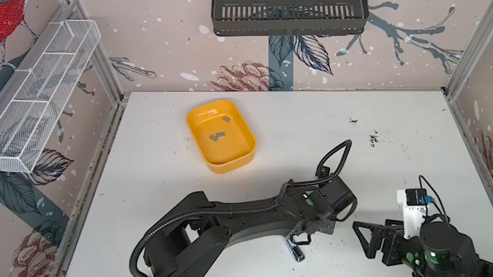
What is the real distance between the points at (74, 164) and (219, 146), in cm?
42.2
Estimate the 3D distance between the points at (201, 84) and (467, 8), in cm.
87.7
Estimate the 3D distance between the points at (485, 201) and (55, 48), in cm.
121.3
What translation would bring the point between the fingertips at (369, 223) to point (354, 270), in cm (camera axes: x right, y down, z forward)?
-0.6, 14.5, 10.7
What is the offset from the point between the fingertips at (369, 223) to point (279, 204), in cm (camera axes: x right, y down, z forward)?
-19.5, -7.4, -14.4
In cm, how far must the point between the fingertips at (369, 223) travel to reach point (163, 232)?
44.0
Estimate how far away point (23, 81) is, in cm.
76.3
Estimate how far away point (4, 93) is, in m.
0.738
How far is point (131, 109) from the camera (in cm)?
120.4
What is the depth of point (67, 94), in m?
0.802
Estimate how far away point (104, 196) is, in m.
0.985
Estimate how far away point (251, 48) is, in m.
1.144
